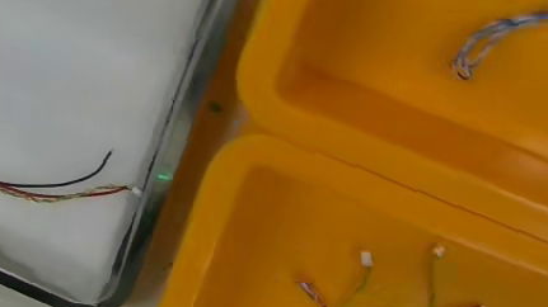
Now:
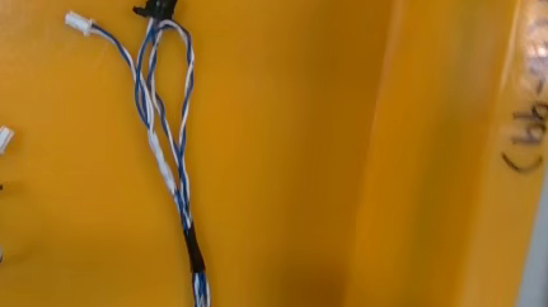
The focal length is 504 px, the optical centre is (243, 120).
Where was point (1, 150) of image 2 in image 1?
out of view
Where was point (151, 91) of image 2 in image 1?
out of view
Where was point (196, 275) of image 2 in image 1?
out of view
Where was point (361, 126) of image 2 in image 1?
out of view
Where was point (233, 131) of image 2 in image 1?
out of view
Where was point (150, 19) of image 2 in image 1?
out of view
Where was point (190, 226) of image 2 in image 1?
out of view
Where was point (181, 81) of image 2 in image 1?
out of view
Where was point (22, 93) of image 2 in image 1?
out of view
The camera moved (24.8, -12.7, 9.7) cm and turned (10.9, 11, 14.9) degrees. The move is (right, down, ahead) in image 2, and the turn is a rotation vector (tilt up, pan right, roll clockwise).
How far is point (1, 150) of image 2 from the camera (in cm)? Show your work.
Match in image 1: out of view, so can't triangulate
Depth by eye ≈ 16.6 cm
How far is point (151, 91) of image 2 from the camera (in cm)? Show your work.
Match in image 1: out of view, so can't triangulate
Depth by eye ≈ 17.0 cm
